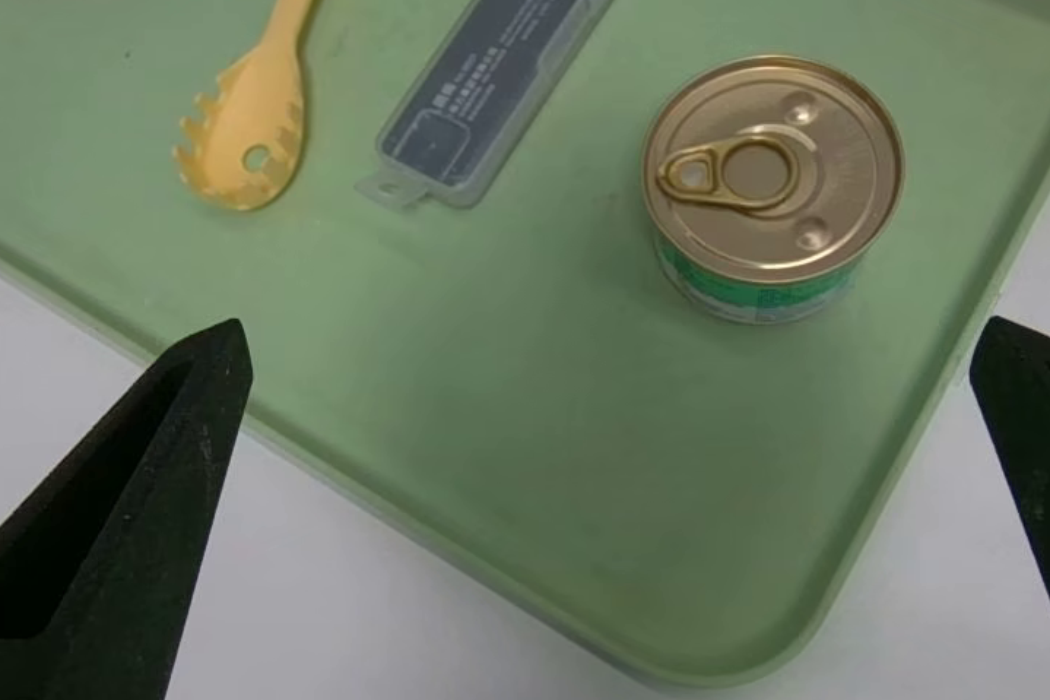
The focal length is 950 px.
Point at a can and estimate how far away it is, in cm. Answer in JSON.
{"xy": [774, 145], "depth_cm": 24.7}
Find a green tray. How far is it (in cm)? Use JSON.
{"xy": [631, 452], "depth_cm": 26.5}
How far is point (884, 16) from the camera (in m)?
0.29
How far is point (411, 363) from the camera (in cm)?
28.4
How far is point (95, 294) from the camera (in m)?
0.31
